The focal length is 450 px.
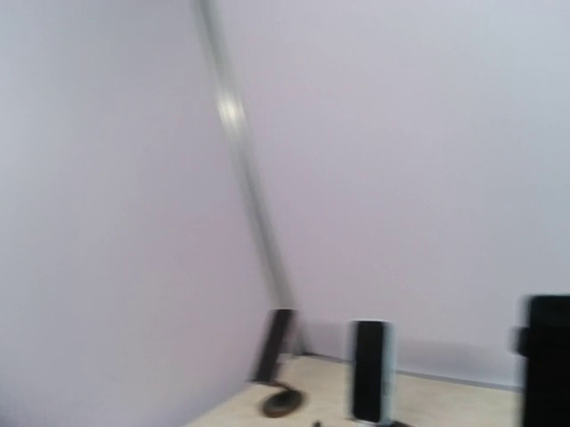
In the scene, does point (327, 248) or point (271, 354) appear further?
point (327, 248)

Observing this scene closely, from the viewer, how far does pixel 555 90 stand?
53.9 cm

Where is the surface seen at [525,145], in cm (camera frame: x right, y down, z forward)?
(34.6, -9.7, 59.0)

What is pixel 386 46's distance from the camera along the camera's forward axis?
0.71 m

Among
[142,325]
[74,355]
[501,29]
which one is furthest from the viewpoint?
[142,325]

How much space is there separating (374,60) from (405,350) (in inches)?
21.63

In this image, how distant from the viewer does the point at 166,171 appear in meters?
0.94

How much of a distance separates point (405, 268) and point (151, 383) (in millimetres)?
550

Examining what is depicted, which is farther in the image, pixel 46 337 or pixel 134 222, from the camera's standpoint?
pixel 134 222

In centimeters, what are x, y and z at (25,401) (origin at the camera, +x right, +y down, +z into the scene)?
(-45.4, 33.4, 71.0)

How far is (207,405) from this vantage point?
945mm

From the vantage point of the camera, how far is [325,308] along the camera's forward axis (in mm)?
1000

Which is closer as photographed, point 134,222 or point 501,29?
point 501,29

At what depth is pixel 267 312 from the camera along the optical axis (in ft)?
3.52

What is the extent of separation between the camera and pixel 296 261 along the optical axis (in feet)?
3.39

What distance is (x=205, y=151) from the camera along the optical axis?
3.280 feet

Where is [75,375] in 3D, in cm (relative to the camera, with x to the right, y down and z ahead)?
(-38.1, 30.1, 77.5)

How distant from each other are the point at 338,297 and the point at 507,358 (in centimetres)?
37.3

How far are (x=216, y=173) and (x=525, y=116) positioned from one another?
65.5 centimetres

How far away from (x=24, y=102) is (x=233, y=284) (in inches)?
22.77

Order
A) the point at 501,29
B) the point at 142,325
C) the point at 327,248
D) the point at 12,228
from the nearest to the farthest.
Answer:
the point at 501,29 → the point at 12,228 → the point at 142,325 → the point at 327,248

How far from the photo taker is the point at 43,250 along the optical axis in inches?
29.94

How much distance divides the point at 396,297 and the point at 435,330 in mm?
97
